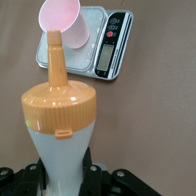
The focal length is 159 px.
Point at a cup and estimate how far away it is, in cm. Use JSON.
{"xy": [65, 20], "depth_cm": 26.2}
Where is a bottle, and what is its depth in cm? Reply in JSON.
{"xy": [59, 110], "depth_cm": 8.8}
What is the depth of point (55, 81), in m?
0.101
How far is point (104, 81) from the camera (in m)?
0.342
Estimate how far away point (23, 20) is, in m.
0.468
